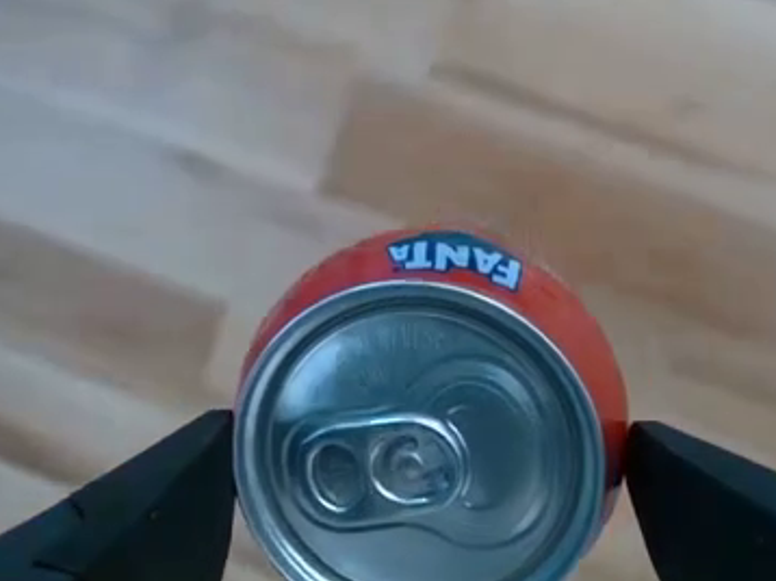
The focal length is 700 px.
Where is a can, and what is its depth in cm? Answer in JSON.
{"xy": [430, 404], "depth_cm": 10.1}
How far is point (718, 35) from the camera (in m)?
0.193
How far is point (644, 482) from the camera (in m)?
0.102
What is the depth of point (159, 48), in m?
0.224
